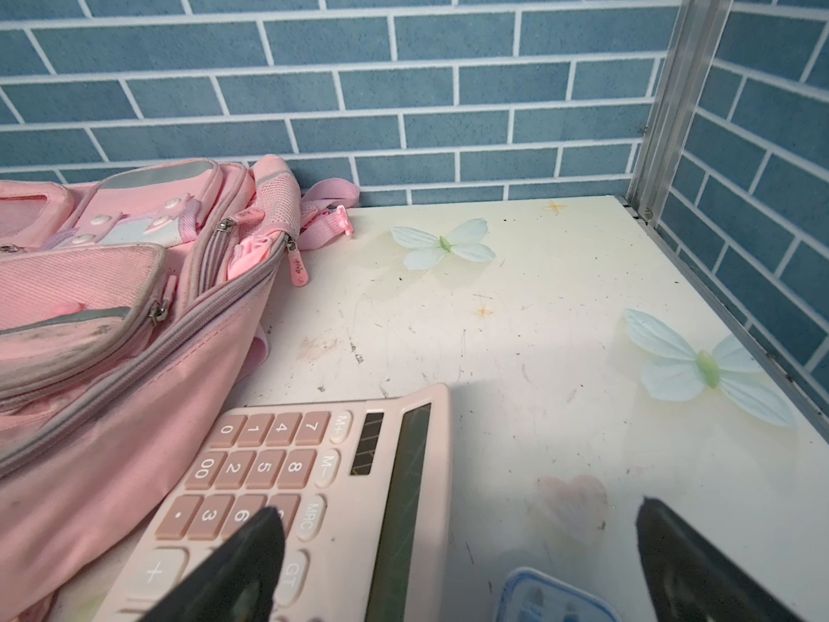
After a vertical cut through the gripper's center, which piece, right or left, should I keep to hold on to the calculator?
=> left
Were the photo reflected across its vertical midline, where would the bag at (97, 291) end up, left or right?
=> right
To make more packing room between the gripper and the calculator, which direction should the calculator be pushed, as seen from the camera, left or right?
=> left
